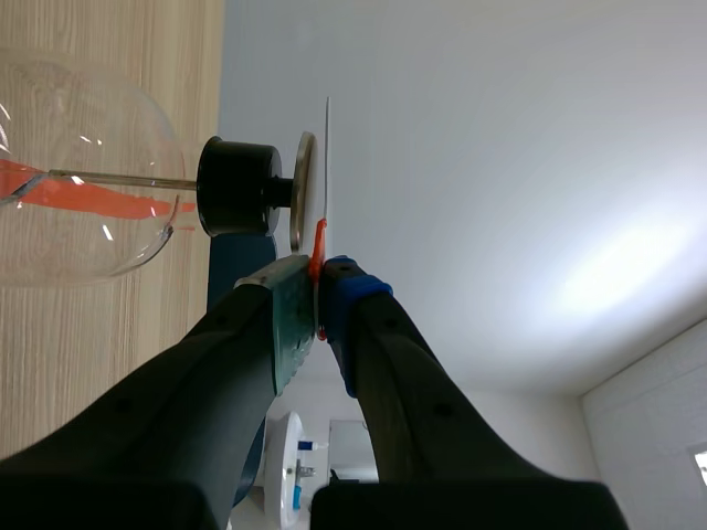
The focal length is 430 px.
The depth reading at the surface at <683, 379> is 2.03 m.
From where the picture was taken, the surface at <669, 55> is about 1.03 m away.
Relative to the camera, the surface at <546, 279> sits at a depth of 1.76 m.
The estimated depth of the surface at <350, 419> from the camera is 2.67 m.
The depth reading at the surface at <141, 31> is 0.32 m.
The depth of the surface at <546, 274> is 1.74 m.
